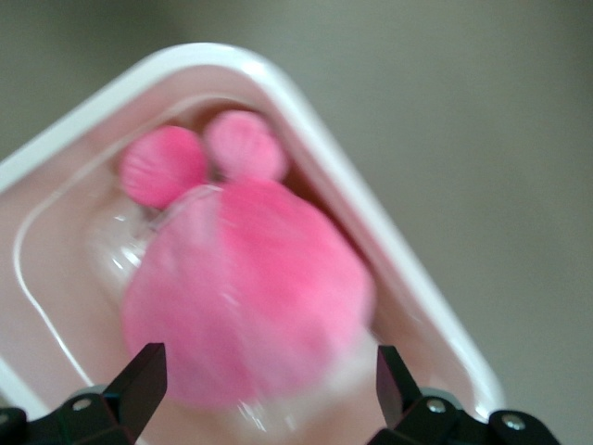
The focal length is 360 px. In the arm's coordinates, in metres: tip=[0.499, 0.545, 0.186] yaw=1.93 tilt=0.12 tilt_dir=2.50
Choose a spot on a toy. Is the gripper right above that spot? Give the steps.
Toy: pixel (254, 291)
Going straight down, the gripper lands at: (272, 331)
Offset right in the image ≈ -0.010 m
Offset up in the image ≈ 0.023 m
Image right, in the arm's axes = (cos(yaw), sin(yaw)) = (cos(1.93), sin(1.93)) = (-0.352, 0.936)
Image up, in the arm's axes = (-sin(yaw), cos(yaw)) = (-0.936, -0.352)
Move = offset right · image right + offset up · image up = -0.010 · (-0.352, 0.936) + 0.023 · (-0.936, -0.352) = (-0.018, -0.017) m
Goal = tip + move = (0.499, 0.545) + (-0.018, -0.017) = (0.481, 0.528) m
Distance to move = √((-0.018)² + (-0.017)²) = 0.025 m
Lined up (within 0.02 m)? 0.025 ≥ 0.02, so no
